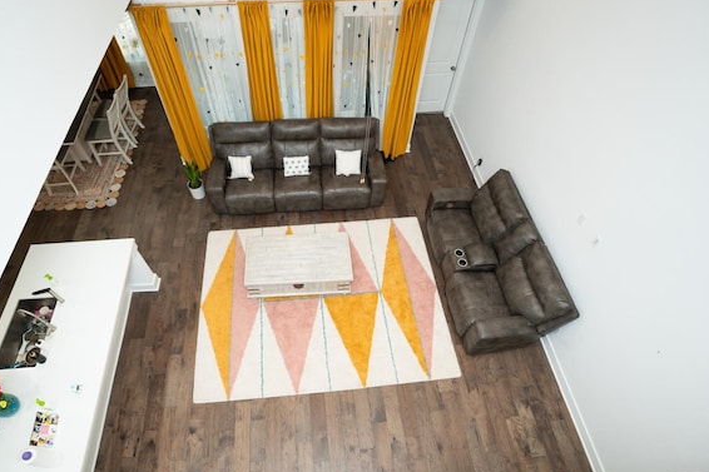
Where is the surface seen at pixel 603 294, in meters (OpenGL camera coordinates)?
(2.02, -0.48, -3.33)

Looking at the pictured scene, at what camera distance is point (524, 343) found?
3.94m

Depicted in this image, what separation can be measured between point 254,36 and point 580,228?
149 inches

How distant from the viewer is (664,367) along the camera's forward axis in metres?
2.84

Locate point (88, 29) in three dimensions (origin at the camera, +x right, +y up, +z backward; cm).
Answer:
(-203, 157, -290)

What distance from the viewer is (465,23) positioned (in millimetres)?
5244

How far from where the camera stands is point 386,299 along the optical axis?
4326 millimetres

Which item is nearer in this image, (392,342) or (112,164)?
(392,342)

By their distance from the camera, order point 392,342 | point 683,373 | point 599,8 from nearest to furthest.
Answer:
1. point 683,373
2. point 599,8
3. point 392,342

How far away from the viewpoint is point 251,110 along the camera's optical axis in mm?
5076

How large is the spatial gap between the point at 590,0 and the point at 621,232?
1905 mm

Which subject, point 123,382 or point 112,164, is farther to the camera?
point 112,164

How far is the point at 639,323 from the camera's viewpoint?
3.02 metres

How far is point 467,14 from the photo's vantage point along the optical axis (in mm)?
5162

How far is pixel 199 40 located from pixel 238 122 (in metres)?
1.01

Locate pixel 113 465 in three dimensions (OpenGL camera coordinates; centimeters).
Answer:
(-205, -195, -326)

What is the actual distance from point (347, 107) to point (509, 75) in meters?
1.98

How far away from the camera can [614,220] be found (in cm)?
319

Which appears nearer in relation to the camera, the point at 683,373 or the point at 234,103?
the point at 683,373

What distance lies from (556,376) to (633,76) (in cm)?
270

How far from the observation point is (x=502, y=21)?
183 inches

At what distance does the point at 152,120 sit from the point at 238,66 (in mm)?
2225

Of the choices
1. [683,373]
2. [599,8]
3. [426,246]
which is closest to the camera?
[683,373]
